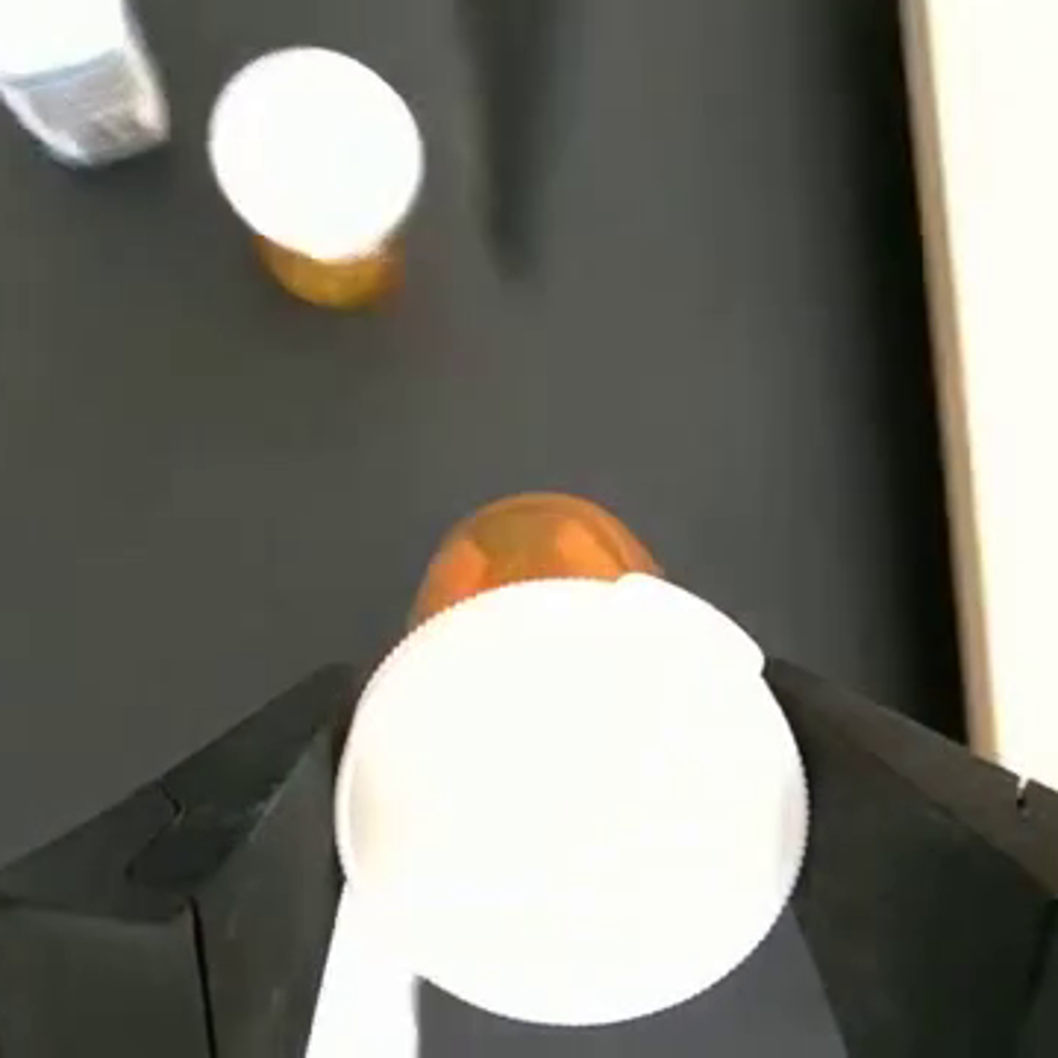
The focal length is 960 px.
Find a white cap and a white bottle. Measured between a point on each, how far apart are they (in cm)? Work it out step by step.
White cap: pixel (318, 148), depth ≈ 21.9 cm
White bottle: pixel (57, 48), depth ≈ 22.1 cm
Offset in the image plane ≈ 6.6 cm
Depth offset = 22.1 - 21.9 = 0.2 cm
Total distance = sqrt(offset in the image plane^2 + depth offset^2) = sqrt(6.6^2 + 0.2^2) = 6.6 cm
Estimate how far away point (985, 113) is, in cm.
25.5
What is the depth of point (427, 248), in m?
0.29
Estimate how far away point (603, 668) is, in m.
0.09
